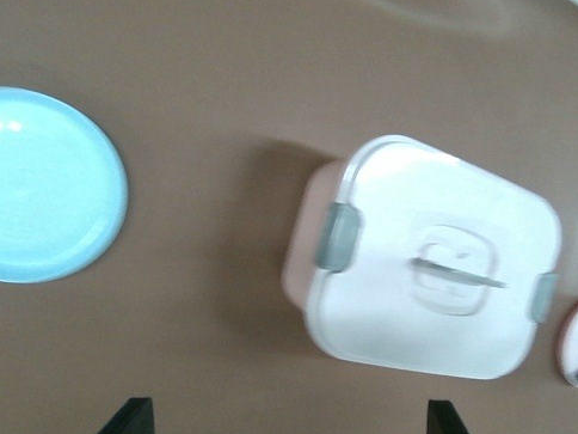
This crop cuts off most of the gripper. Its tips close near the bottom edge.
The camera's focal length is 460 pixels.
Q1. does the blue plate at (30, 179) fall within 30 inches of gripper tips
A1. yes

